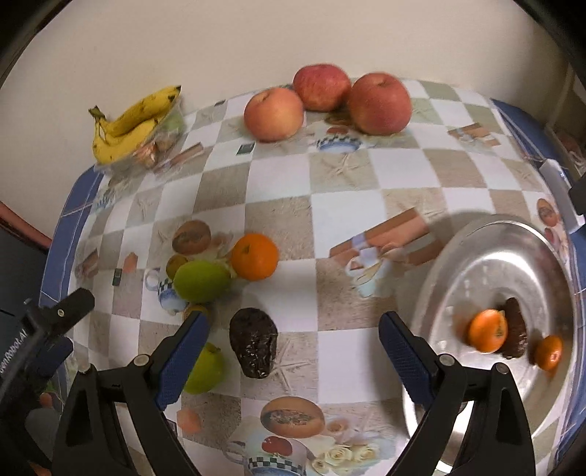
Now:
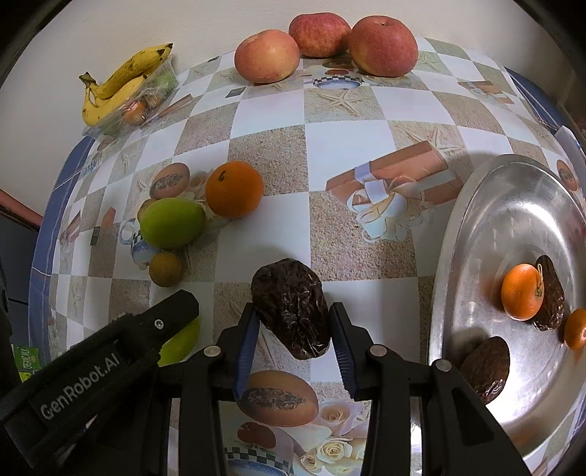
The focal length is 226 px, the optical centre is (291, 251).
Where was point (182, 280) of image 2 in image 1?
[212, 329]
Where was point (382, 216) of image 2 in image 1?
[373, 278]
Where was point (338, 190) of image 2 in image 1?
[338, 257]
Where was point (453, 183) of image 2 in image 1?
[433, 244]
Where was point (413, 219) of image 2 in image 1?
[397, 280]
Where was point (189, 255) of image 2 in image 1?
[217, 309]
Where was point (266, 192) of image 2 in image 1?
[280, 258]
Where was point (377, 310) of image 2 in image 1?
[367, 350]
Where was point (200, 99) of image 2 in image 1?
[211, 151]
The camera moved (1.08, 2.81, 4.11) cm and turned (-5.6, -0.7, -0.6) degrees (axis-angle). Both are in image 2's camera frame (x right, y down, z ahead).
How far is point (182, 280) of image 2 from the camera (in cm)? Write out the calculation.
Match in image 1: (212, 329)
Lens distortion: too large to triangulate
Estimated depth ≈ 15.4 cm
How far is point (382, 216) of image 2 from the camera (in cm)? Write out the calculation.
Match in image 1: (373, 278)
Lens distortion: too large to triangulate
Estimated depth ≈ 13.5 cm
